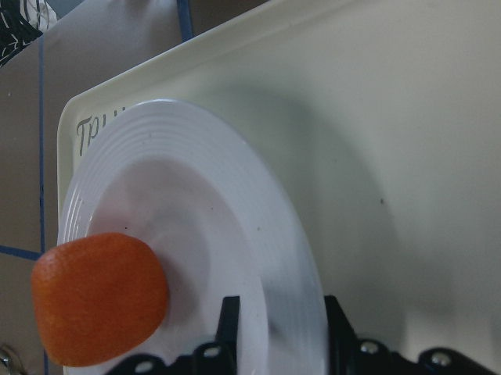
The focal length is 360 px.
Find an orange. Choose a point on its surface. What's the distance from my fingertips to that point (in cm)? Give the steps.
Where the fingertips would meet: at (279, 320), depth ≈ 16.0 cm
Orange: at (99, 289), depth ≈ 17.8 cm
Ahead = object depth − fingertip depth = 17.8 − 16.0 = 1.8 cm
Right of the fingertips ≈ -8.7 cm
Down from the fingertips ≈ -0.9 cm
Straight-line distance = √(ahead² + right² + down²) = √(1.8² + (-8.7)² + (-0.9)²) = 8.9 cm
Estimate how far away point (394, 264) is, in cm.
14.7
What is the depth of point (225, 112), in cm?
20.8
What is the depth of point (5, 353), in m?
0.46
